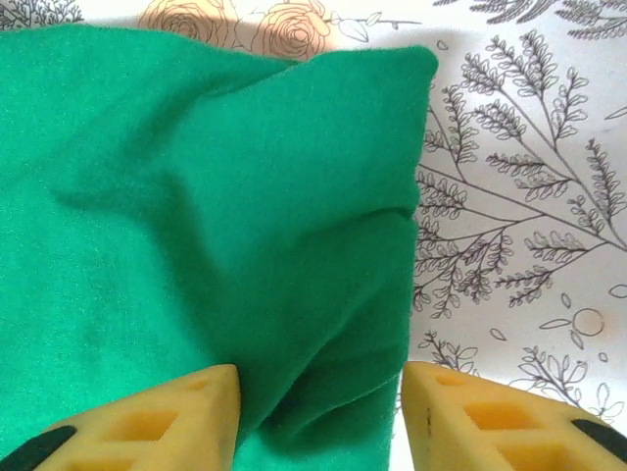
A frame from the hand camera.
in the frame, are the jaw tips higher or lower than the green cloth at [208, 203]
Lower
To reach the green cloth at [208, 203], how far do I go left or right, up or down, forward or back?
Left 3.5cm; up 3.0cm; forward 4.4cm
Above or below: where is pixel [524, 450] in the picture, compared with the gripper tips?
Below
